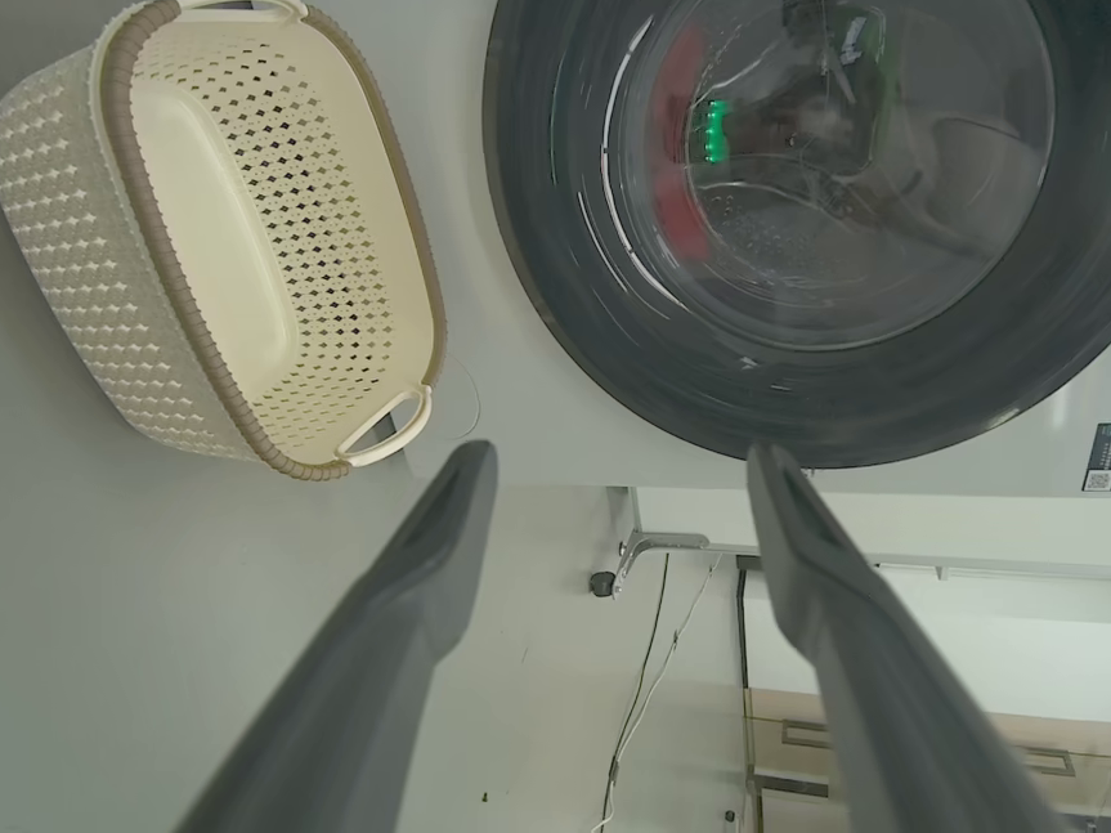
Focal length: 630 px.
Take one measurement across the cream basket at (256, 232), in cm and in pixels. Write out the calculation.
True span ≈ 20.8 cm
Opposite edges: (58, 316), (405, 170)
Apparent span = √((405 − 58)² + (316 − 170)²) = 376 px
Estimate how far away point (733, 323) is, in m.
0.47
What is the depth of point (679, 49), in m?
0.38
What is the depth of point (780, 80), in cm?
39.3
